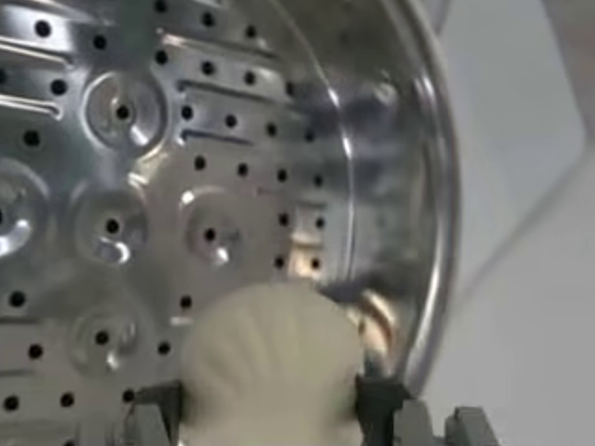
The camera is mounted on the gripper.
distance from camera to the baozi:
213 mm.
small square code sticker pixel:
No small square code sticker visible.
